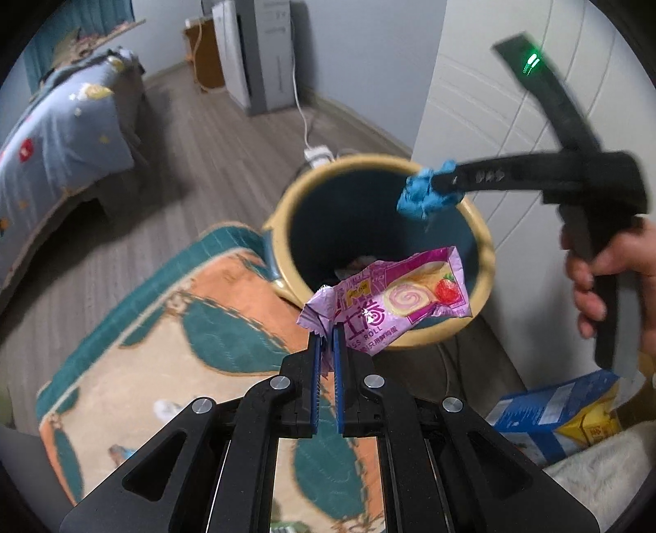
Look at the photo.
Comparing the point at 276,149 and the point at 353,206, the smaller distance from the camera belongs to the point at 353,206.
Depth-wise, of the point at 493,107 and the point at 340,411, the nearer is the point at 340,411.
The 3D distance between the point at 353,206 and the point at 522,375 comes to 51.3 cm.
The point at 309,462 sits 17.5 cm from the camera.
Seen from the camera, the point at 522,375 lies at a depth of 39.8 cm.
